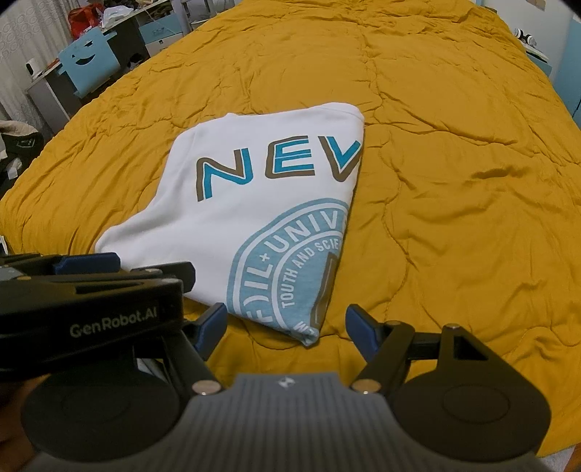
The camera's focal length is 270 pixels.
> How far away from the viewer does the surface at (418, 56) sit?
Approx. 50.9 cm.
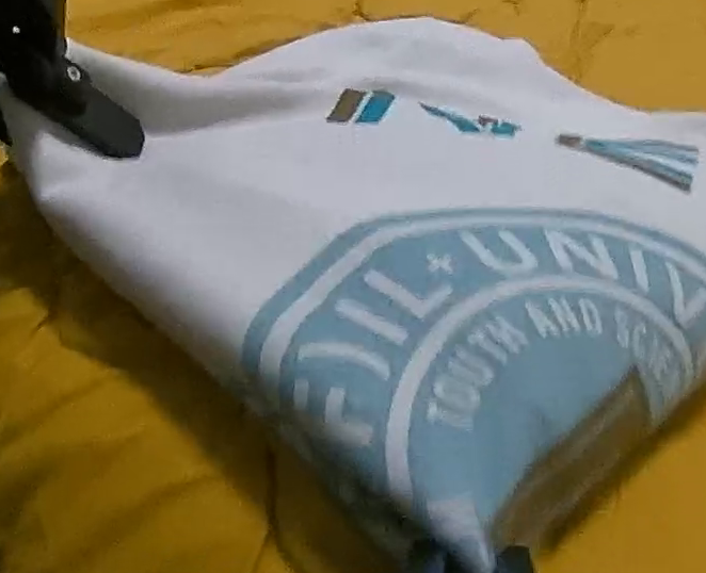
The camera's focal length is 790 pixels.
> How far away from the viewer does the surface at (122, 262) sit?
Approx. 21.6 cm.
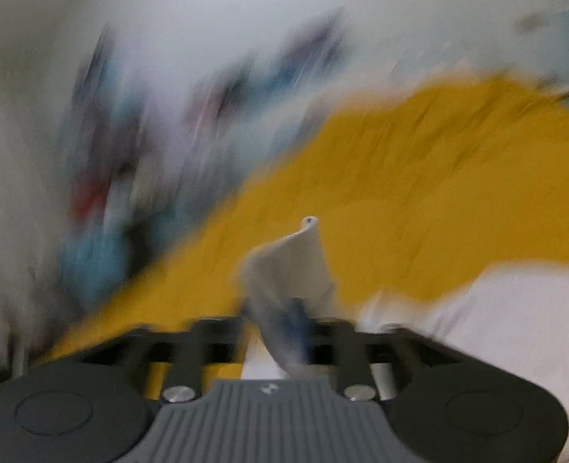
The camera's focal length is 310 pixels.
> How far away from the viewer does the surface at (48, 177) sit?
Approx. 224.1 cm.
